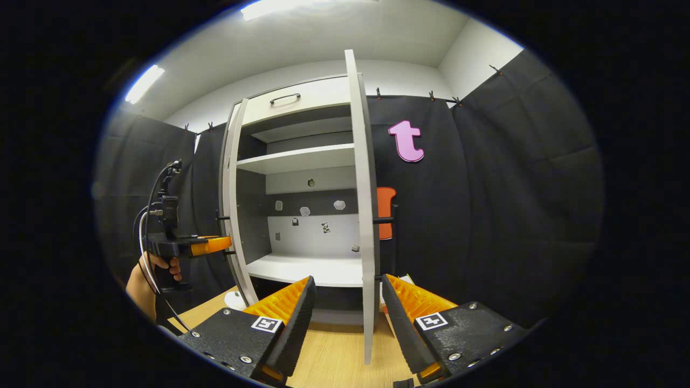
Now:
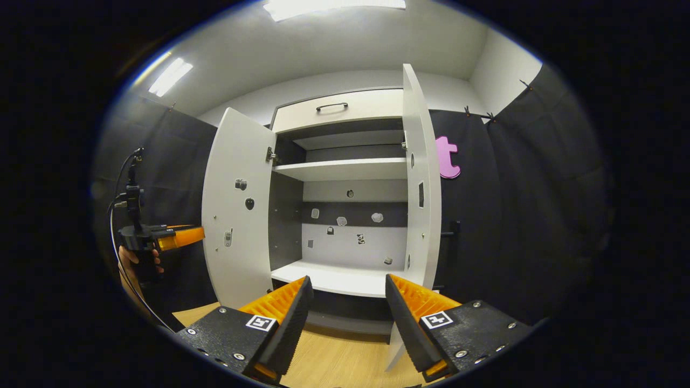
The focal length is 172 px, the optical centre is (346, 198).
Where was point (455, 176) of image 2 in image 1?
[418, 159]
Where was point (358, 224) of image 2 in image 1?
[321, 213]
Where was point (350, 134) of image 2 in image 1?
[305, 124]
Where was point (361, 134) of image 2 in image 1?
[315, 123]
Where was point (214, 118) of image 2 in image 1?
[180, 120]
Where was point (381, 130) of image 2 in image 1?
[333, 117]
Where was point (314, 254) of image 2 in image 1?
[282, 247]
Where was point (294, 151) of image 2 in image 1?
[253, 145]
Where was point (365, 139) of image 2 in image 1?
[321, 128]
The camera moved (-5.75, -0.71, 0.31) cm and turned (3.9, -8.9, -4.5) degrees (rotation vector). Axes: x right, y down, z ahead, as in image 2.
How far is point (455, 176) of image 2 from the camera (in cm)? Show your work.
Match in image 1: (418, 159)
Lens distortion: too large to triangulate
Depth by eye ≈ 85.4 cm
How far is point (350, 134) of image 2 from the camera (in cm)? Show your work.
Match in image 1: (305, 124)
Lens distortion: too large to triangulate
Depth by eye ≈ 66.7 cm
